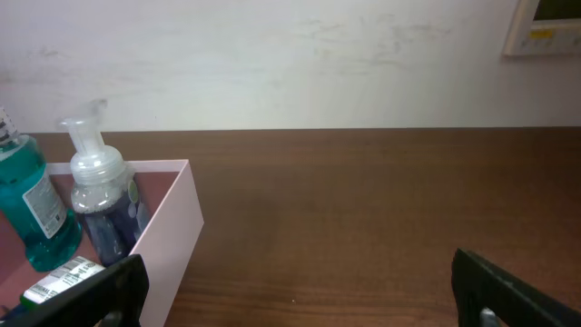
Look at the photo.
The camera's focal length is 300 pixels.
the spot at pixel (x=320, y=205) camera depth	400 millimeters
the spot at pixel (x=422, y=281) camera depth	288 millimeters
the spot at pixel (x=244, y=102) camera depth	609 millimeters
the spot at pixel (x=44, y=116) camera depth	655 millimeters
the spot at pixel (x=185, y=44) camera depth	561 millimeters
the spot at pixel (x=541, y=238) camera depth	330 millimeters
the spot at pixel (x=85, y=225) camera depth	268 millimeters
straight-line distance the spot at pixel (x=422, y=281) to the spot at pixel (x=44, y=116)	802 millimeters
